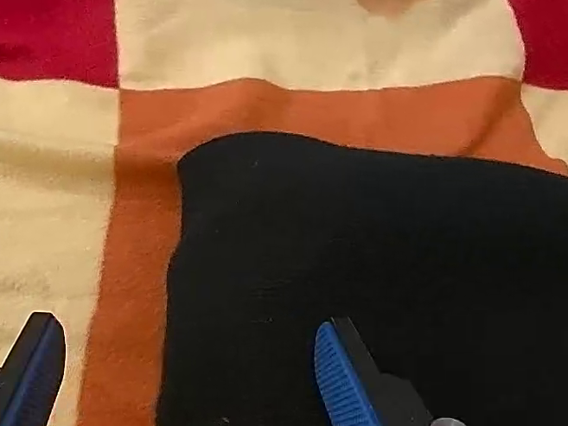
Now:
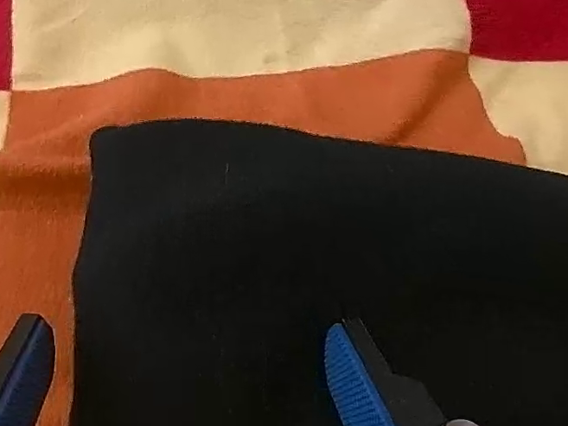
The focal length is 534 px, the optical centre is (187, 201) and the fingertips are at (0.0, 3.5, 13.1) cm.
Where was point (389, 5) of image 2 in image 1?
[454, 34]
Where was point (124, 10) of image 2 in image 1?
[225, 21]
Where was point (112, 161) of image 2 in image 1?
[228, 161]
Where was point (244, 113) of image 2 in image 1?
[331, 125]
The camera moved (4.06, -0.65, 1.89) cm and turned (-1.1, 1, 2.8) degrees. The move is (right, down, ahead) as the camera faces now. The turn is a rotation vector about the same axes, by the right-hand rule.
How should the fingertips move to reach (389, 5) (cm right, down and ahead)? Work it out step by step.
In image 1: (454, 34)
Lens distortion: too large to triangulate
Depth by eye ≈ 26.6 cm
Right of the camera ≈ 11.1 cm
Down from the camera ≈ -10.8 cm
Offset = (right, down, depth) − fingertips = (11.1, -10.8, 26.6) − (0.0, 3.5, 13.1) = (11.1, -14.3, 13.5) cm
Between the fingers? no
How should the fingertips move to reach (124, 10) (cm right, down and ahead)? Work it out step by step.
In image 1: (225, 21)
Lens distortion: small
Without the rotation = (225, 21) rotated by (1.1, -1, -2.8) degrees = (207, 8)
Parallax in x = 207 − 124 = 83 px
Pixels from centre = 207 − 187 = 20 px
Depth = (focal length × move right − pixels from centre × move ahead) ÷ parallax = (534 × 4.06 − 20 × 1.89) ÷ 83 = (2168.04 − 37.8) ÷ 83 = 2130.24 ÷ 83 = 25.7 cm
Right of the camera ≈ -3.2 cm
Down from the camera ≈ -9.6 cm
Offset = (right, down, depth) − fingertips = (-3.2, -9.6, 25.7) − (0.0, 3.5, 13.1) = (-3.2, -13.1, 12.6) cm
Between the fingers? no
